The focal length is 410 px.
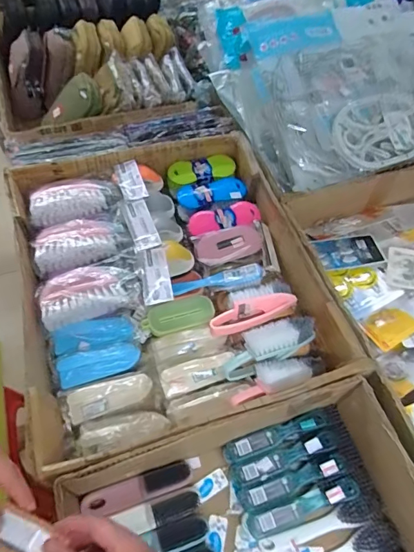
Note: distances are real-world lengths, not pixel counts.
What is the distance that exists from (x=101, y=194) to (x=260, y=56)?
16.23 inches

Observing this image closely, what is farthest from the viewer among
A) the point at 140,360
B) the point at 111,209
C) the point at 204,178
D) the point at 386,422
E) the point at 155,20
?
the point at 155,20

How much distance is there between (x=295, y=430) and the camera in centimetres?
66.1

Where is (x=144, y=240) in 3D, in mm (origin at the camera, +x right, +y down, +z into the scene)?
(-114, -65, 755)

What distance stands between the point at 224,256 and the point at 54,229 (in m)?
0.322

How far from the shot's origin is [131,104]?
0.896 meters

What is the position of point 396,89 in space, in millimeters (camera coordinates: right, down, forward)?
(392, -387, 859)

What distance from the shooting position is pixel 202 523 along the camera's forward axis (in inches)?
23.95

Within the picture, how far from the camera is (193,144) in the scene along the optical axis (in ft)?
2.899

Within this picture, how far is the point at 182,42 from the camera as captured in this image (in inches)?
46.49

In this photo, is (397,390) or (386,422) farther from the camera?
(397,390)

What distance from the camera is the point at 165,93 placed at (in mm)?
918

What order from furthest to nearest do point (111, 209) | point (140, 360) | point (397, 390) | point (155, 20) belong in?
point (155, 20) > point (111, 209) > point (140, 360) > point (397, 390)

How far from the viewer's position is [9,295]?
1771mm

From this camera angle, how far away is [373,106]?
83.4 centimetres

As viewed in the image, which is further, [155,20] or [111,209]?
[155,20]

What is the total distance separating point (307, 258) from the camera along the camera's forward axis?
75.5cm

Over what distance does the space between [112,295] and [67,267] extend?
134mm

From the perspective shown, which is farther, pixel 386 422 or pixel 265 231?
pixel 265 231

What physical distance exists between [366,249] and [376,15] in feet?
1.613

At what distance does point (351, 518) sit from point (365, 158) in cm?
63.6

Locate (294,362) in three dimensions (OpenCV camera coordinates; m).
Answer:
(0.147, 0.146, 0.698)

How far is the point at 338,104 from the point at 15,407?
1054mm
